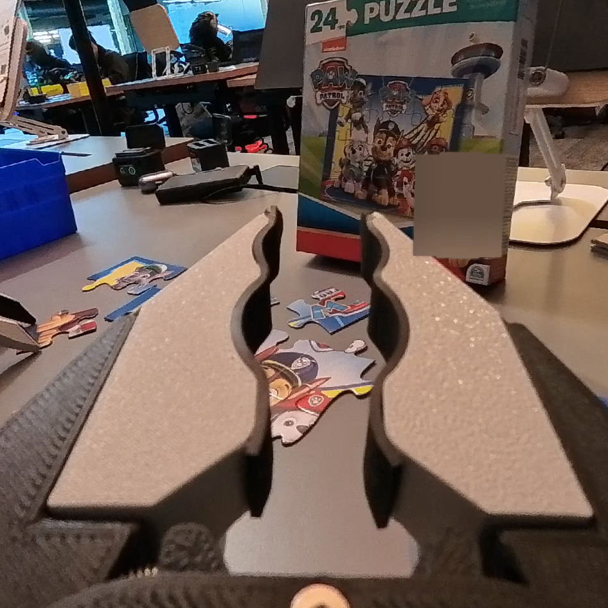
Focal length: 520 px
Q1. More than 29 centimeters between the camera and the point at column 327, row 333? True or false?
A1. True

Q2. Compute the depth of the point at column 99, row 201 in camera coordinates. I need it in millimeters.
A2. About 815 millimeters

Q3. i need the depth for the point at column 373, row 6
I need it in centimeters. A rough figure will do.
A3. About 38 centimeters

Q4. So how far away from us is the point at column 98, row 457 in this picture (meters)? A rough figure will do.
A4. About 0.07 meters

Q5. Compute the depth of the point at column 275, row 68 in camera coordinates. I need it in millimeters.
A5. About 546 millimeters

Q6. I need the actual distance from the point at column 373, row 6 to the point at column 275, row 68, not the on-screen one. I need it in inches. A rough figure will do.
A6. About 8 inches

